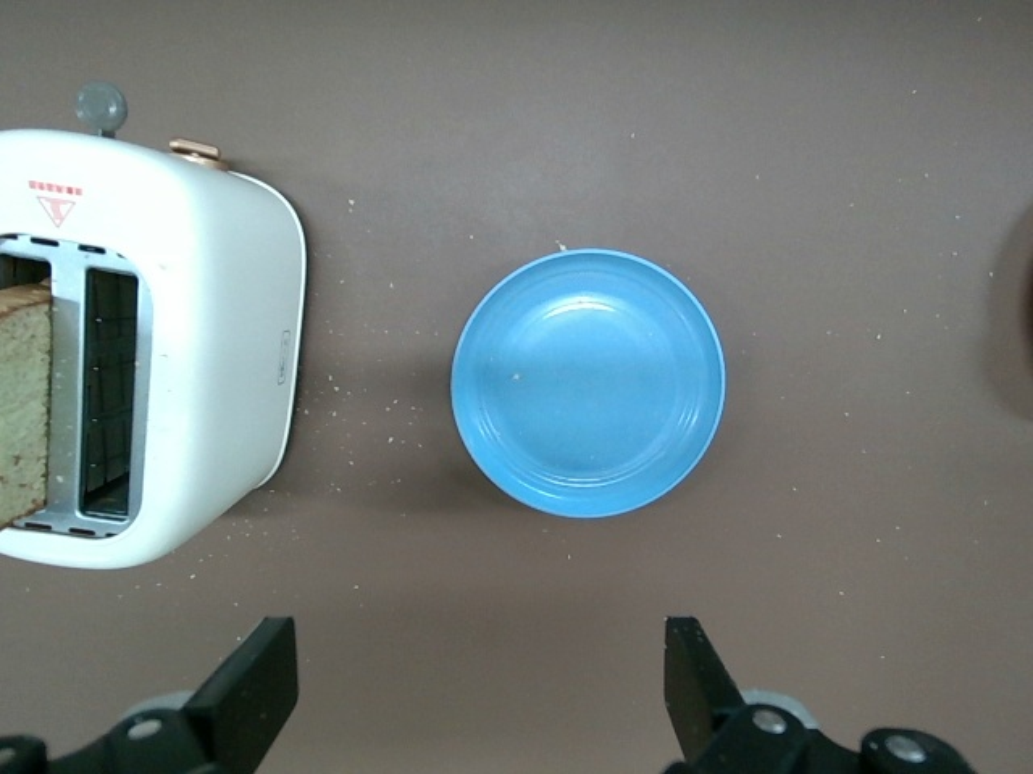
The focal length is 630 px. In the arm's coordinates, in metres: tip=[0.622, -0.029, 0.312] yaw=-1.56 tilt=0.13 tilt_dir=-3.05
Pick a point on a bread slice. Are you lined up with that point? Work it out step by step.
Bread slice: at (23, 302)
Going straight down, the gripper lands at: (503, 386)
Error right in the picture ≈ -0.218 m
Error up in the picture ≈ 0.078 m
Picture right, in the arm's axes = (cos(yaw), sin(yaw)) = (cos(-1.56), sin(-1.56)) = (0.011, -1.000)
Picture up, in the arm's axes = (-sin(yaw), cos(yaw)) = (1.000, 0.011)
Move = error right * picture right + error up * picture up = -0.218 * (0.011, -1.000) + 0.078 * (1.000, 0.011) = (0.076, 0.219) m
Goal = tip + move = (0.622, -0.029) + (0.076, 0.219) = (0.698, 0.190) m
Distance to move = sqrt(0.076^2 + 0.219^2) = 0.232 m
Lined up (within 0.02 m)? 0.232 >= 0.02, so no
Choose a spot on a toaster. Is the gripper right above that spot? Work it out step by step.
Toaster: at (170, 253)
Going straight down, the gripper lands at: (503, 386)
Error right in the picture ≈ -0.154 m
Error up in the picture ≈ 0.100 m
Picture right, in the arm's axes = (cos(yaw), sin(yaw)) = (cos(-1.56), sin(-1.56)) = (0.011, -1.000)
Picture up, in the arm's axes = (-sin(yaw), cos(yaw)) = (1.000, 0.011)
Move = error right * picture right + error up * picture up = -0.154 * (0.011, -1.000) + 0.100 * (1.000, 0.011) = (0.098, 0.155) m
Goal = tip + move = (0.622, -0.029) + (0.098, 0.155) = (0.720, 0.126) m
Distance to move = sqrt(0.098^2 + 0.155^2) = 0.183 m
Lined up (within 0.02 m)? 0.183 >= 0.02, so no
